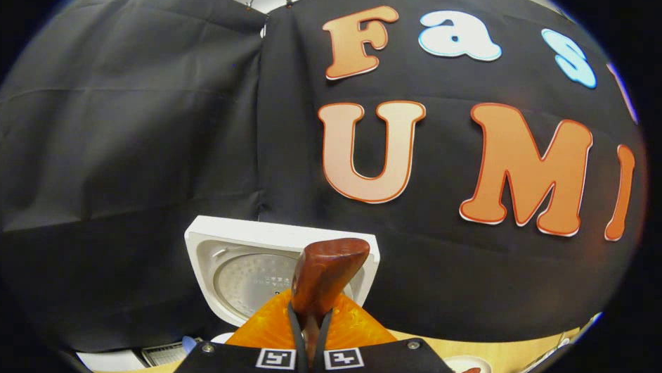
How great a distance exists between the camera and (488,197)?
1.395ft

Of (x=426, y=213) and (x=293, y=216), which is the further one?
(x=293, y=216)

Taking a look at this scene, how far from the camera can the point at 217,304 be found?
228 mm

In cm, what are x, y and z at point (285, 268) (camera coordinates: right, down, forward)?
(-4.4, 9.4, 21.0)

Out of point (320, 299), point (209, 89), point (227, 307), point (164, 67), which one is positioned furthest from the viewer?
point (209, 89)

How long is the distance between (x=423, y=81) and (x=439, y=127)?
143 mm

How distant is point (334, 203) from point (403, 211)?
0.209 m

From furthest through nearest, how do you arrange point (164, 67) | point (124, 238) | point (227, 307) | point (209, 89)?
1. point (209, 89)
2. point (164, 67)
3. point (124, 238)
4. point (227, 307)

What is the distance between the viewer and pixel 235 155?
2.309ft

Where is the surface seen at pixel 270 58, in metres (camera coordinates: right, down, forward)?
(-0.227, -0.584, 0.738)

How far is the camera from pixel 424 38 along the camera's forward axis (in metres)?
0.455

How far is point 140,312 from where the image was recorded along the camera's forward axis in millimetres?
372

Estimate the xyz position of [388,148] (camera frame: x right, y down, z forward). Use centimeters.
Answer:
(14.8, -10.7, 54.9)

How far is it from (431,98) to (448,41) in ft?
0.724

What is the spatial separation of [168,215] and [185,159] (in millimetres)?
190

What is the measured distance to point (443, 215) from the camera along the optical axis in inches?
19.31

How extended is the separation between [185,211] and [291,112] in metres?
0.498

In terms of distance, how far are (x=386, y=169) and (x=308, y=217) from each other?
32.6cm

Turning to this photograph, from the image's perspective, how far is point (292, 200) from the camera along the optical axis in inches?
29.62

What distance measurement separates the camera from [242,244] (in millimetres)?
196

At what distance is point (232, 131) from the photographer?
68.7 centimetres

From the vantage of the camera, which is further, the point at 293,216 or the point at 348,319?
the point at 293,216
